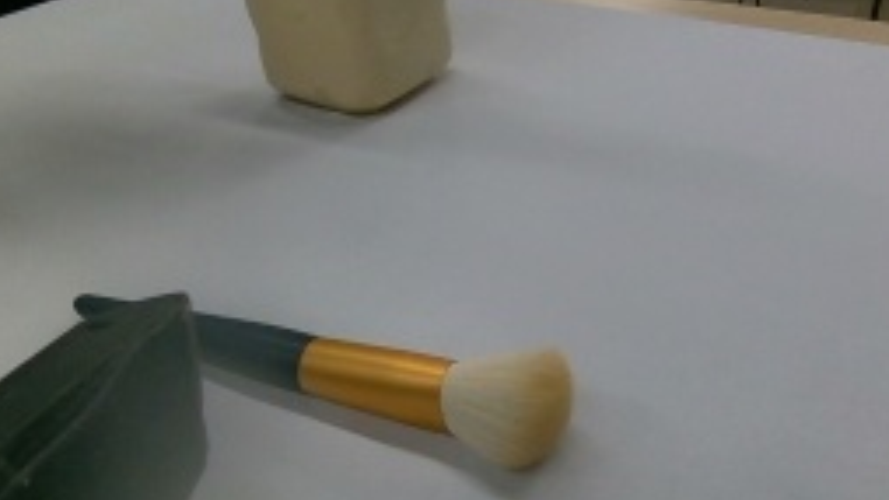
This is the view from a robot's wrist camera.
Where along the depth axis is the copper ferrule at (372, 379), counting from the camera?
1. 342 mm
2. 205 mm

2

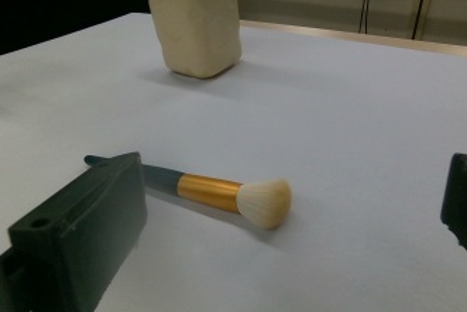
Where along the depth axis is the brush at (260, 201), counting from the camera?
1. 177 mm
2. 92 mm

1

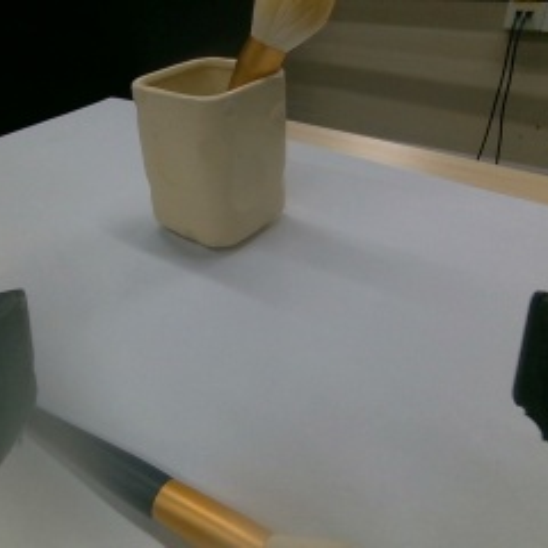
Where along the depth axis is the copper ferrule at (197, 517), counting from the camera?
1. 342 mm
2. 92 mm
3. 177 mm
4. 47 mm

3

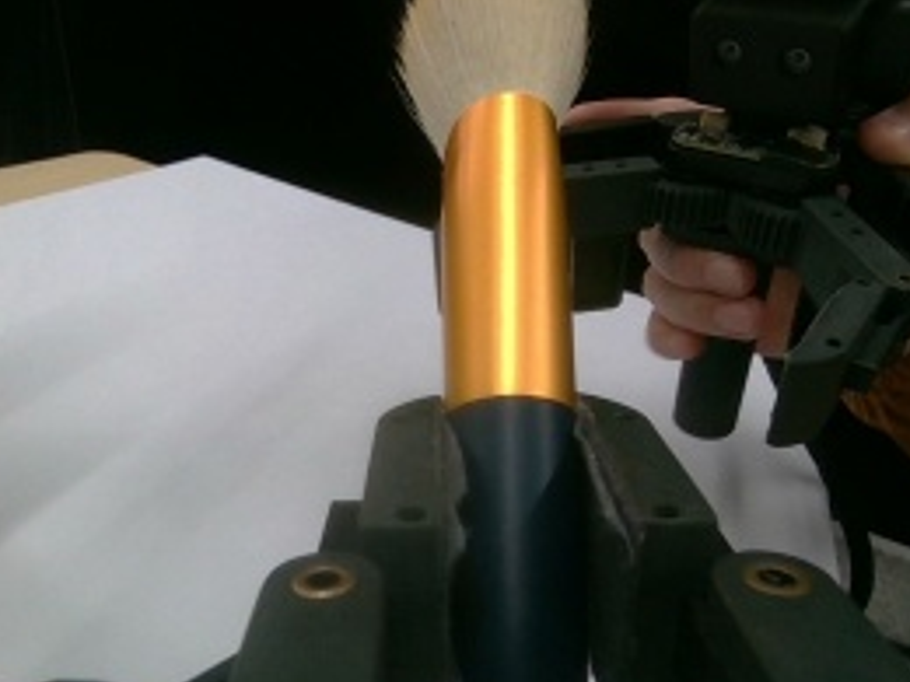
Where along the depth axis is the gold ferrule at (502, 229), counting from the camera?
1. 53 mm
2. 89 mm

2

